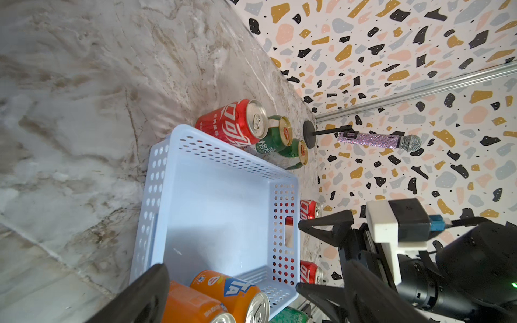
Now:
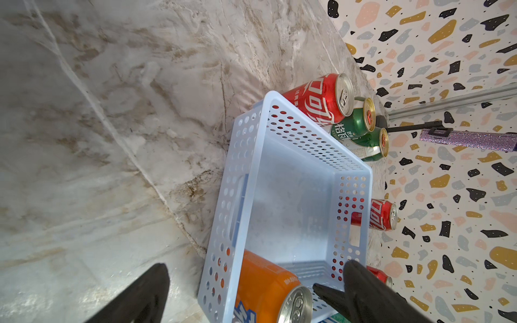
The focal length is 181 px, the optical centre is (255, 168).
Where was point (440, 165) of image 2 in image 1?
[356, 160]
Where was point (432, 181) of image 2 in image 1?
[351, 173]
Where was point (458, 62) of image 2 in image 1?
[358, 77]
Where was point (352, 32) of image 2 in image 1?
[275, 48]
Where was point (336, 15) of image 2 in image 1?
[258, 32]
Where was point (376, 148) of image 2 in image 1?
[297, 158]
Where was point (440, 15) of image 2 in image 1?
[340, 40]
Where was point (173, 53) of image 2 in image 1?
[53, 82]
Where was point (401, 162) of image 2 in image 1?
[329, 159]
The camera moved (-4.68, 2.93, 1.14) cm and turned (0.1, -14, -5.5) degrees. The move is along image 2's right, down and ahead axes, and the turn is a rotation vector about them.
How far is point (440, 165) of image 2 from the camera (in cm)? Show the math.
Match in image 1: (356, 160)
Lens distortion: small
Corrected for the turn = (356, 160) rotated by (-0.1, 14, 5.5) degrees = (425, 173)
Disparity in x = 425 - 440 = -15 px
Pixels from centre = 425 - 255 = 170 px
Depth = (focal length × move right - pixels from centre × move ahead) / disparity = (181 × (-4.68) - 170 × 1.14) / (-15) = (-847.08 - 193.8) / (-15) = -1040.88 / (-15) = 69.4 cm
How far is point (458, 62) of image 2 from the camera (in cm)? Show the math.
Match in image 1: (358, 77)
Lens distortion: small, but non-square pixels can throw off triangulation
Depth by eye ≈ 52.6 cm
